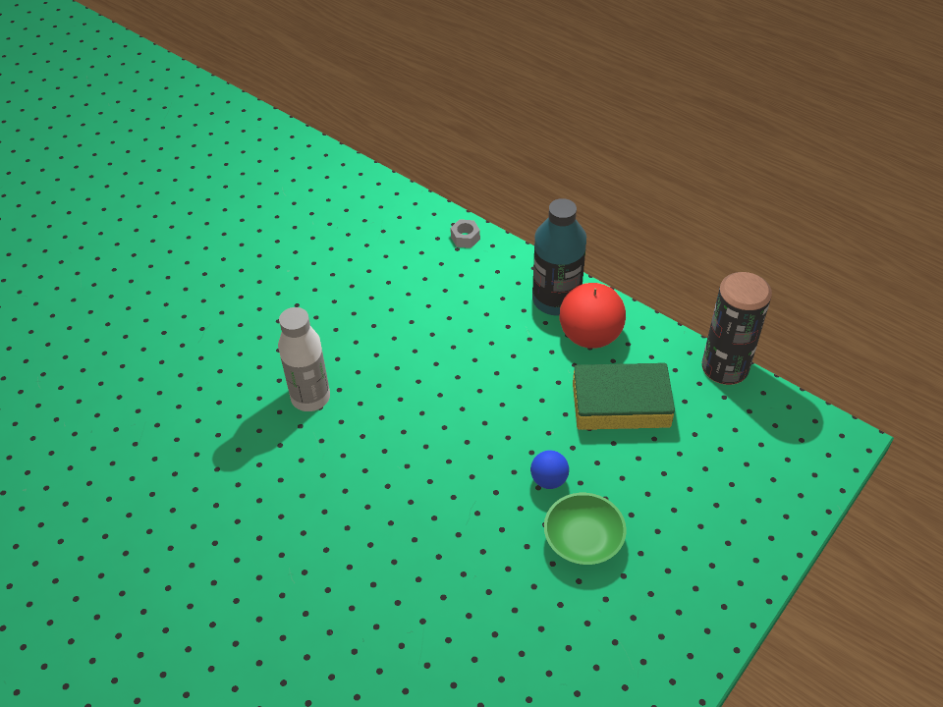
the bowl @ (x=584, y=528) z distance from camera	43.3 inches
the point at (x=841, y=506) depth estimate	44.0 inches
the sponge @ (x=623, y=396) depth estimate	46.0 inches
